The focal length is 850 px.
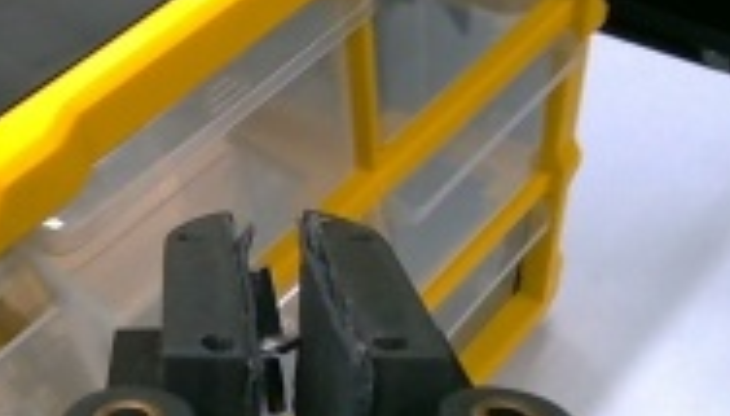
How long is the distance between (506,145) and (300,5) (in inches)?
7.07

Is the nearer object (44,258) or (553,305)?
(44,258)

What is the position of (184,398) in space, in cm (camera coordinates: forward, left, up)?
(8.0, 1.7, -1.8)

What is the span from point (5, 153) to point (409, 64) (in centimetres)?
15.7

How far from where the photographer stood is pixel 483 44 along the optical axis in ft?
1.068

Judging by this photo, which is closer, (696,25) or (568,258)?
(568,258)

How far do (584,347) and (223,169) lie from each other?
321 millimetres

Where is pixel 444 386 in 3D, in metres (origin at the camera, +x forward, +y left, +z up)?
(0.082, -0.007, -0.017)

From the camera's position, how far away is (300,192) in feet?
0.881

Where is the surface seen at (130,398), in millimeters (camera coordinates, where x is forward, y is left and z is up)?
(73, 21, -17)

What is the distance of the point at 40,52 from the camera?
7.14 inches

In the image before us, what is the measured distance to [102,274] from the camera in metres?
0.204

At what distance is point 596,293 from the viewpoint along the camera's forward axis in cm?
52.2

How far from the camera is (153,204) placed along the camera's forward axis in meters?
0.212

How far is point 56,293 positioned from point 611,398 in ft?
1.219

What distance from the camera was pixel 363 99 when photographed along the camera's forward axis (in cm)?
26.7

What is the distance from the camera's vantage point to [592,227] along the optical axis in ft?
1.824

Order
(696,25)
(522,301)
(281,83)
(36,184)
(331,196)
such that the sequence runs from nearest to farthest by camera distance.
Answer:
1. (36,184)
2. (281,83)
3. (331,196)
4. (522,301)
5. (696,25)

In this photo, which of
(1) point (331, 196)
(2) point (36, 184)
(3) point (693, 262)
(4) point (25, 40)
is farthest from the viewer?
(3) point (693, 262)

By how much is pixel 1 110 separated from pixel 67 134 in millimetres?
16

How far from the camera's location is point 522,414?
77mm

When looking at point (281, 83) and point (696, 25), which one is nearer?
point (281, 83)

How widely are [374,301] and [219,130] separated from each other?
122mm
